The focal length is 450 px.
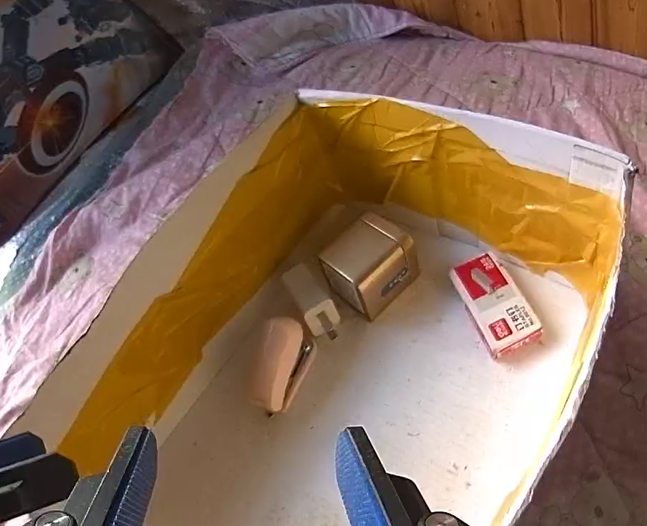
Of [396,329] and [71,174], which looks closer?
[396,329]

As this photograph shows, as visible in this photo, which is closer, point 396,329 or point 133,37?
point 396,329

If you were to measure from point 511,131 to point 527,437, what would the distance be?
173mm

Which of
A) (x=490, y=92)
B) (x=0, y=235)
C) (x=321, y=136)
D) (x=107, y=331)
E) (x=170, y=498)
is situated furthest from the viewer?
(x=0, y=235)

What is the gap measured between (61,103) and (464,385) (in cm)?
64.7

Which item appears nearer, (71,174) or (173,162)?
(173,162)

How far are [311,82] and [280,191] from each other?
0.274 metres

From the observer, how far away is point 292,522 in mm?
238

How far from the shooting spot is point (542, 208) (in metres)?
0.254

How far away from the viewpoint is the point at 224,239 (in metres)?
0.294

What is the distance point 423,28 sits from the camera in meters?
0.540

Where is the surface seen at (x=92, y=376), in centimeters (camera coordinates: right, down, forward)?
(-13.5, 6.6, 23.3)

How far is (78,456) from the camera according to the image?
0.763 ft

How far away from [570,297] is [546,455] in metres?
0.187

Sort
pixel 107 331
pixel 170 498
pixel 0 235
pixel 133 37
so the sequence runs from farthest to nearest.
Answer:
pixel 133 37 > pixel 0 235 > pixel 170 498 > pixel 107 331

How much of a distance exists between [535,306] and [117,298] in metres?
0.267

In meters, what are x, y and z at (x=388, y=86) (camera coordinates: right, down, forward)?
(0.080, -0.202, 0.486)

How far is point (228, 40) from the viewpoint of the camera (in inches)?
22.06

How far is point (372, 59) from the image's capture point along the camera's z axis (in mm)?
532

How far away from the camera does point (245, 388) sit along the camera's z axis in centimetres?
30.7

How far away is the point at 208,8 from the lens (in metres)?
0.617

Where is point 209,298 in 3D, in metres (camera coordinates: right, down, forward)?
(-0.077, 0.024, 0.297)

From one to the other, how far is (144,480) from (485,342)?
0.231 m
